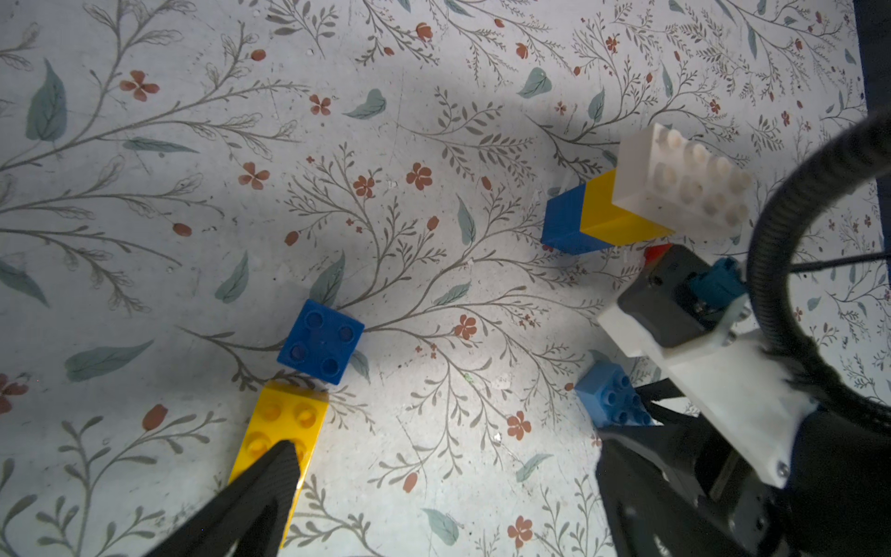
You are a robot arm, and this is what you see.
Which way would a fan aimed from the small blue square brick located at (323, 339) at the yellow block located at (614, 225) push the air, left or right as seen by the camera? Right
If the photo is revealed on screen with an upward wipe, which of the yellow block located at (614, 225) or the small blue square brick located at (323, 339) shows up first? The small blue square brick
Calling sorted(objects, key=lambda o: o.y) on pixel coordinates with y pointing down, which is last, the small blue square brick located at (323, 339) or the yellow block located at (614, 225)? The small blue square brick
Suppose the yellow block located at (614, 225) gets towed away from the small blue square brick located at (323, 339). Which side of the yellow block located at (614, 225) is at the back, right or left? Left
